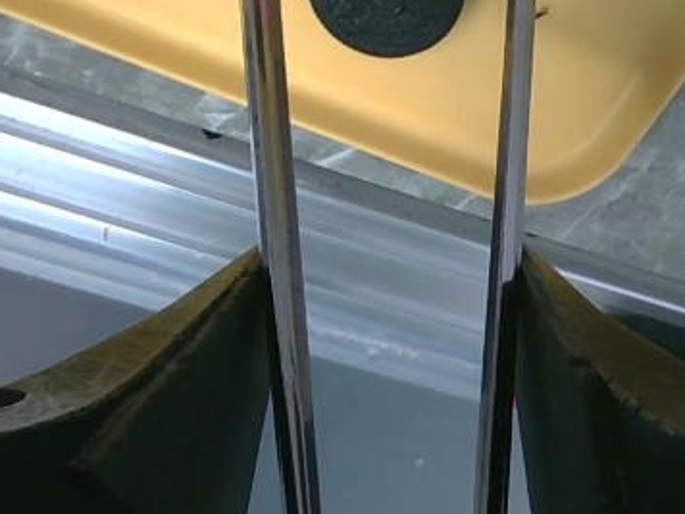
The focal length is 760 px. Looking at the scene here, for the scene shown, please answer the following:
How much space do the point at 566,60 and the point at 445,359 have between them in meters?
0.15

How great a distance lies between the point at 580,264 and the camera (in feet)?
0.95

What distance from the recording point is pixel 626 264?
28.9 cm

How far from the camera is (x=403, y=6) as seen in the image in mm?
213

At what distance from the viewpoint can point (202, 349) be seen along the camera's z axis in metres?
0.10

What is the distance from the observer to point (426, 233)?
11.43 inches

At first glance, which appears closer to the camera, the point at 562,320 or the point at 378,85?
the point at 562,320

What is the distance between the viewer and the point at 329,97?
25.0 centimetres

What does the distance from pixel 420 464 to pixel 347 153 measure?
19.2 cm

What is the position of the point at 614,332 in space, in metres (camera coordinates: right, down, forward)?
(0.036, 0.010, 0.098)

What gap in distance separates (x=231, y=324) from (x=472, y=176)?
160mm

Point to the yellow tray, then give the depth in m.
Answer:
[616,41], 0.222 m

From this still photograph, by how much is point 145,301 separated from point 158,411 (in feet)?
0.85

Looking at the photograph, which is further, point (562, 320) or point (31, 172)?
point (31, 172)

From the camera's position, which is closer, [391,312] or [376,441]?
[391,312]

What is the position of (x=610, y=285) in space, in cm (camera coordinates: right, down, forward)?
(10.7, 1.2, 29.7)

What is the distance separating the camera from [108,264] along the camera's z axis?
324 millimetres

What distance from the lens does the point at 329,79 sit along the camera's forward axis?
0.810 feet
